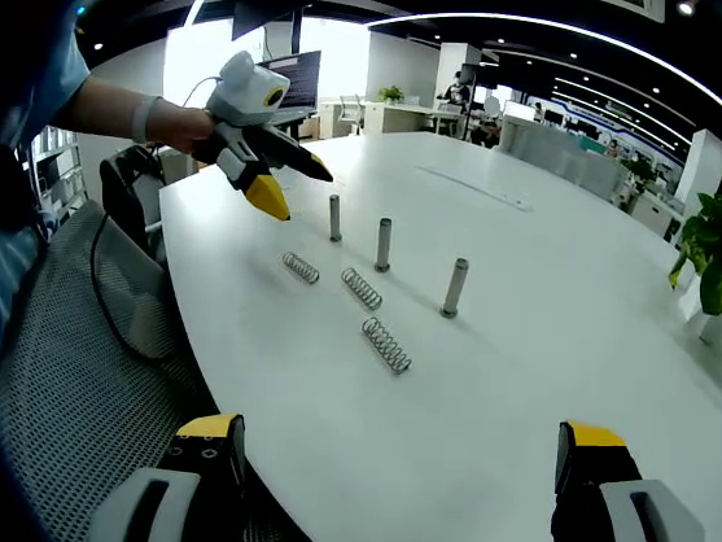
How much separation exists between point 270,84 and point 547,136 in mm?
1142

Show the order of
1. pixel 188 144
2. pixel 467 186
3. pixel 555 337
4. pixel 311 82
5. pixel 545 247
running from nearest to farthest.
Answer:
pixel 555 337 → pixel 188 144 → pixel 545 247 → pixel 467 186 → pixel 311 82

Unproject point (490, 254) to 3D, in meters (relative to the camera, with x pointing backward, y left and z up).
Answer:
(-0.331, -0.169, 0.023)

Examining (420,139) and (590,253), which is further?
(420,139)

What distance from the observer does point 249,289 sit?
271 millimetres

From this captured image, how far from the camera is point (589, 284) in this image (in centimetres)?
28.8

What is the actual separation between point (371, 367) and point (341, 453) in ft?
0.23

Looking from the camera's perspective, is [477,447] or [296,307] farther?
[296,307]

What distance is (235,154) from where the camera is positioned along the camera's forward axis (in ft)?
0.75

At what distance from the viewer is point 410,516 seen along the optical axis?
0.11 meters

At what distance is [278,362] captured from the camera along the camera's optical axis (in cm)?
20.3

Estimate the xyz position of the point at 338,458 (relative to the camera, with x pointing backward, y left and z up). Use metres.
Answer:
(-0.143, 0.017, -0.117)

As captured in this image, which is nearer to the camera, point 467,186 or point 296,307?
point 296,307

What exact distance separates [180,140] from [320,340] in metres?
0.27

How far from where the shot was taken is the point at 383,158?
69.7 cm

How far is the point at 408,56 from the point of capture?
3.75 metres

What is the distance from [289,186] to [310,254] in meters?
0.26

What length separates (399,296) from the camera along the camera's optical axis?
0.872 ft

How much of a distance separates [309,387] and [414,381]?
78 millimetres

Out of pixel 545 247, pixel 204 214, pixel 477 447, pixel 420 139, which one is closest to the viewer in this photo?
pixel 477 447

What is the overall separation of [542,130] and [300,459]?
140.0 centimetres

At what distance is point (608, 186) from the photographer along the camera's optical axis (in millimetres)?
699

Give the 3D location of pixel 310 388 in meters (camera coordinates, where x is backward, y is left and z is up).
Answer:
(-0.186, 0.039, -0.085)
